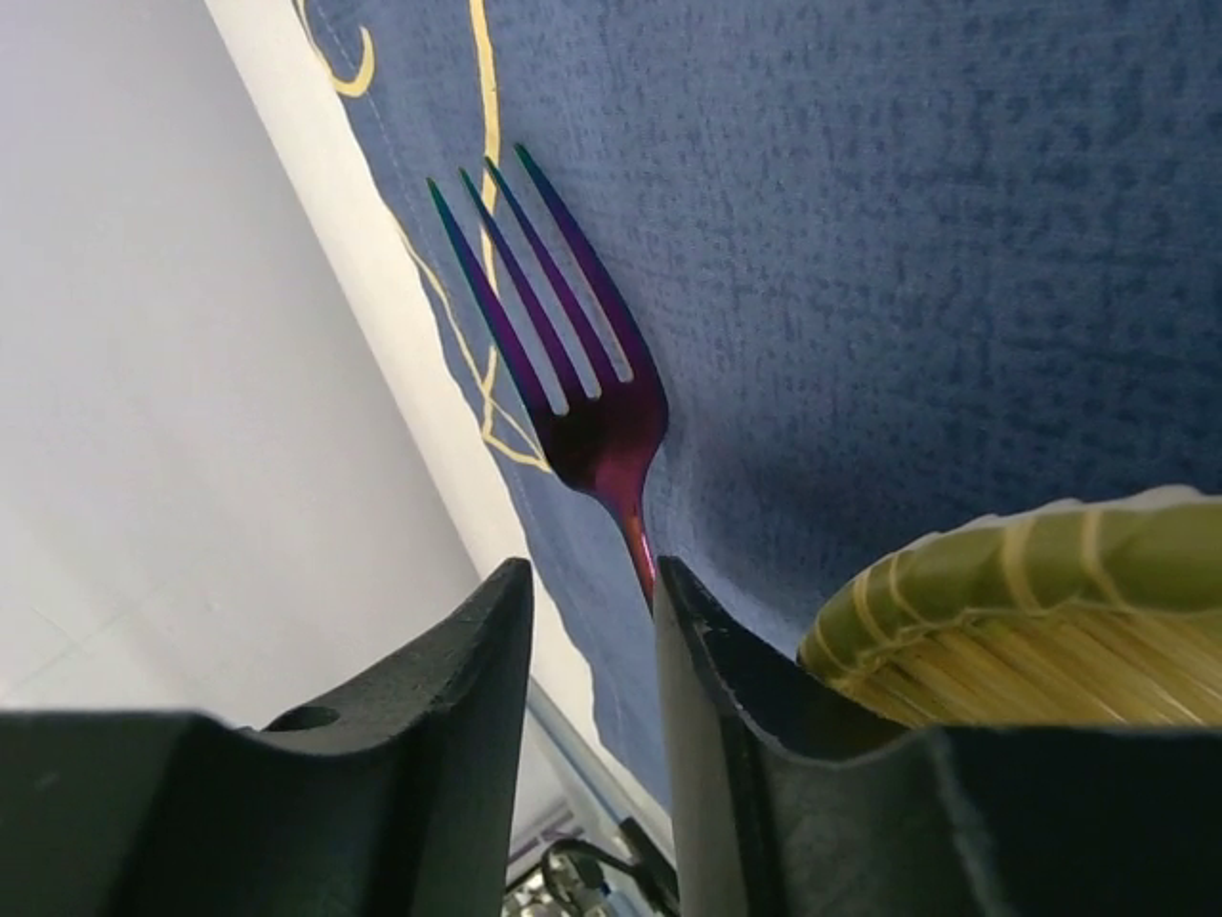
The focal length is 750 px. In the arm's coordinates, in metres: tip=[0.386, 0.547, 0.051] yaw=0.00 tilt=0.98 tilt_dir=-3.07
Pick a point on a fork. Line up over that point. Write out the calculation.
Fork: pixel (600, 444)
Spot straight below the gripper: (679, 515)
Error right in the image ≈ -0.017 m
Error up in the image ≈ 0.013 m
Image right, in the arm's axes = (cos(yaw), sin(yaw)) = (cos(0.00), sin(0.00)) = (1.000, 0.000)
Image up, in the arm's axes = (-sin(yaw), cos(yaw)) = (0.000, 1.000)
Move = error right * image right + error up * image up = -0.017 * (1.000, 0.000) + 0.013 * (0.000, 1.000) = (-0.017, 0.013) m
Goal = tip + move = (0.386, 0.547) + (-0.017, 0.013) = (0.369, 0.560) m
Length of the move = sqrt((-0.017)^2 + 0.013^2) = 0.021 m
Lined up already (within 0.02 m)? 0.021 >= 0.02, so no
